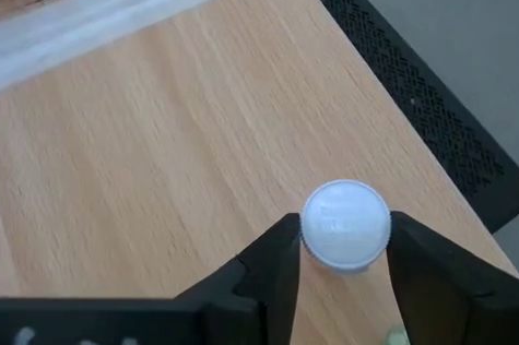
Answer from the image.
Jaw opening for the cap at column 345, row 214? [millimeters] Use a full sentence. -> To fit around the cap at column 345, row 214, the fingers should spread 26 millimetres.
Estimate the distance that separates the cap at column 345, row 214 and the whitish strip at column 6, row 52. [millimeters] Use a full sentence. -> The real-world distance between the cap at column 345, row 214 and the whitish strip at column 6, row 52 is approximately 214 millimetres.
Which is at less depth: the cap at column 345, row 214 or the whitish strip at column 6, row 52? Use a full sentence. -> Out of the cap at column 345, row 214 and the whitish strip at column 6, row 52, closest to the camera is the cap.
